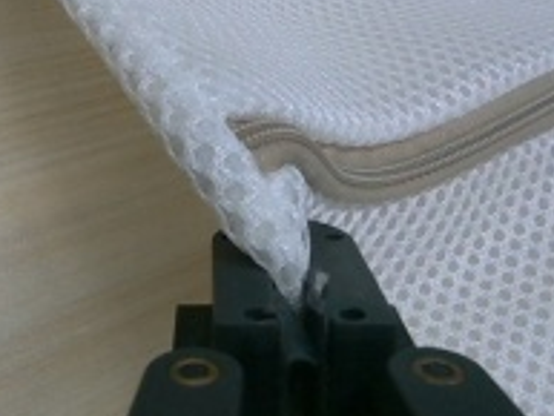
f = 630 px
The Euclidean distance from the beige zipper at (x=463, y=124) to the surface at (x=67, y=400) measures 4.2 in.
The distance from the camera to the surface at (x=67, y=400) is 4.6 in.
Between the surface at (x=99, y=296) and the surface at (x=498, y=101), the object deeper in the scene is the surface at (x=498, y=101).
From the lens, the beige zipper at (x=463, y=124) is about 5.9 in away.
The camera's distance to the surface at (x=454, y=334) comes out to 5.1 in.
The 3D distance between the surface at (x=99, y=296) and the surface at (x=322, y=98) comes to 2.6 in.
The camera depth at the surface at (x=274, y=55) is 6.0 in.
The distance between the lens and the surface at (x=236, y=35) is 6.1 in.
